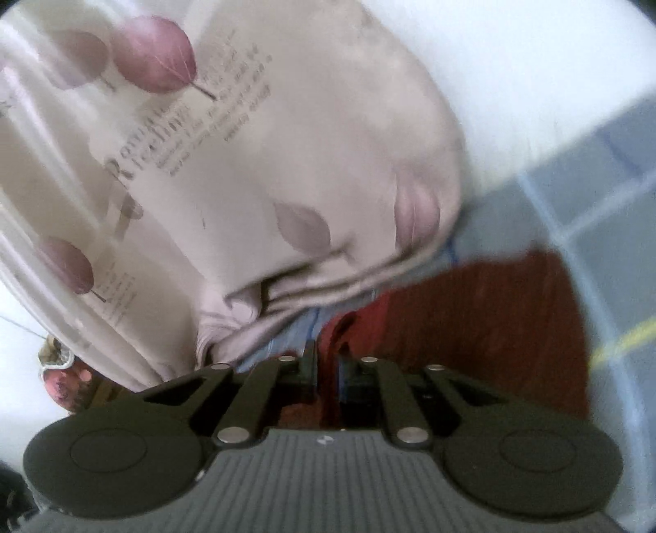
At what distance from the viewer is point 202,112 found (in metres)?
0.271

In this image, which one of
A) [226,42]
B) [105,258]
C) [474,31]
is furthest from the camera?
[105,258]

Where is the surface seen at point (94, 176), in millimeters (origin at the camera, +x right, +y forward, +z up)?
(-388, 389, 162)

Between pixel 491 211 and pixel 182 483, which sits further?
pixel 491 211

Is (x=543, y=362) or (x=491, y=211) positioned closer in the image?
(x=543, y=362)

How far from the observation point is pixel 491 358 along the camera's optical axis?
15.5 centimetres

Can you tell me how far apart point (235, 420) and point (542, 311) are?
0.170 metres

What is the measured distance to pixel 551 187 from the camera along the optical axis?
0.697 ft

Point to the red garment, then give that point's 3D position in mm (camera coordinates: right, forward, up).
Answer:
[472, 320], at (97, 181, -32)

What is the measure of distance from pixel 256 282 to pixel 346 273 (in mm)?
127

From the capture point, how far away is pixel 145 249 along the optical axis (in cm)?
49.6

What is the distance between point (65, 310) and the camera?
544 millimetres

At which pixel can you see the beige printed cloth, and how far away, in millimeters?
(267, 164), 316 millimeters

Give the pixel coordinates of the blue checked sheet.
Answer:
(607,230)

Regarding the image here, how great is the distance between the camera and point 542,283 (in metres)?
0.152

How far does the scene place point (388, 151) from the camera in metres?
0.279

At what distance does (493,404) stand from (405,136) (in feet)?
0.833

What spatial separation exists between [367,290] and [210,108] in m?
0.270

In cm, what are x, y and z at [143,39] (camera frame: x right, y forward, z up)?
(-19.3, 20.9, 24.9)

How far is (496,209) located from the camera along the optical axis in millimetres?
259
